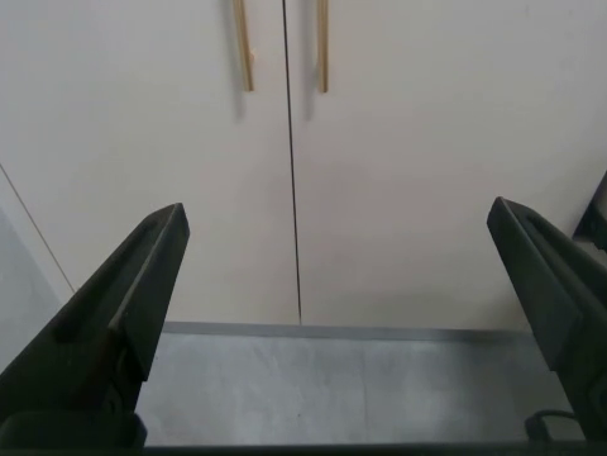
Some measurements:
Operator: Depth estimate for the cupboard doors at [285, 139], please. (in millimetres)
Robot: 489
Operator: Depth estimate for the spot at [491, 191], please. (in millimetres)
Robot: 535
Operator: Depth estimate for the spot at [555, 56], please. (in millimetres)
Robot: 424
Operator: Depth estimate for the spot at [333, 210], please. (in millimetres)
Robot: 557
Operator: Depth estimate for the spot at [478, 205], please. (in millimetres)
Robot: 549
